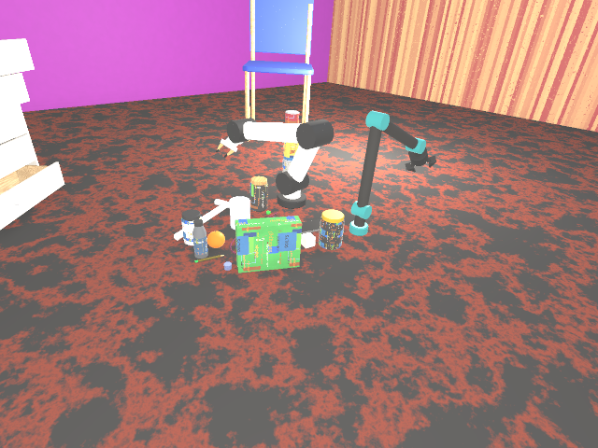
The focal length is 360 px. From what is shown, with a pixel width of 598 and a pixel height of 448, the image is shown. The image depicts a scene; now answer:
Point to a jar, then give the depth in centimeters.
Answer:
(259, 193), 147.9 centimeters

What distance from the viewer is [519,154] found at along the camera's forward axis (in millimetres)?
2470

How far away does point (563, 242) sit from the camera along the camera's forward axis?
143.8 centimetres

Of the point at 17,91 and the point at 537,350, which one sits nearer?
the point at 537,350

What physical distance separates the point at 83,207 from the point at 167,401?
3.414 ft

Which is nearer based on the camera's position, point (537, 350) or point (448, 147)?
point (537, 350)

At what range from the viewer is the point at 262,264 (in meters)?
1.156

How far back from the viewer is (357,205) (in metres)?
1.359

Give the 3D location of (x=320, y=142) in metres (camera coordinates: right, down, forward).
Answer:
(0.079, -0.308, 1.360)

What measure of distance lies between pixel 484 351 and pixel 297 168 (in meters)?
0.917

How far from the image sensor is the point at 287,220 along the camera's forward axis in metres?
1.128

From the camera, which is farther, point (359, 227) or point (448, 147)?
point (448, 147)

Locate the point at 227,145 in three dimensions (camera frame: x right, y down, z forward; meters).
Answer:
(-0.352, -0.389, 1.776)

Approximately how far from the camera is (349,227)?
4.619ft

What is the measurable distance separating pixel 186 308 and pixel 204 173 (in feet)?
3.350

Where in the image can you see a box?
(268, 243)

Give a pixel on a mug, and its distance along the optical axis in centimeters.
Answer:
(239,209), 134.0 centimeters

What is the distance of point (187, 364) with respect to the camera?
0.840 metres

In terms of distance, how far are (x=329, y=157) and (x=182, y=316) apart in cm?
148.3

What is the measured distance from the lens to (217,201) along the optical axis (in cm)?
154.4
